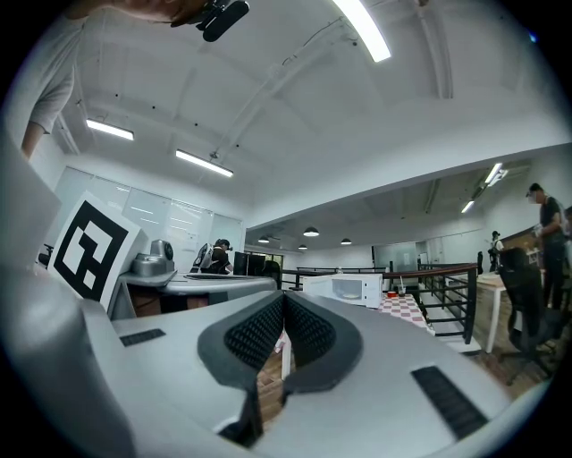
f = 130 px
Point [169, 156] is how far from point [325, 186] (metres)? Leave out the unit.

4.05

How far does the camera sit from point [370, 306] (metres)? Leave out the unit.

0.87

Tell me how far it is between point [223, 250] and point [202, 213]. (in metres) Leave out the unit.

1.83

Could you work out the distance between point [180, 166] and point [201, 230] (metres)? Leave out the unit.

1.85

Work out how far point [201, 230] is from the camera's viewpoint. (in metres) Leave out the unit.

3.16

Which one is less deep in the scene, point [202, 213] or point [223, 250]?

point [223, 250]

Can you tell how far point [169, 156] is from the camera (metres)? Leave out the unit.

2.68

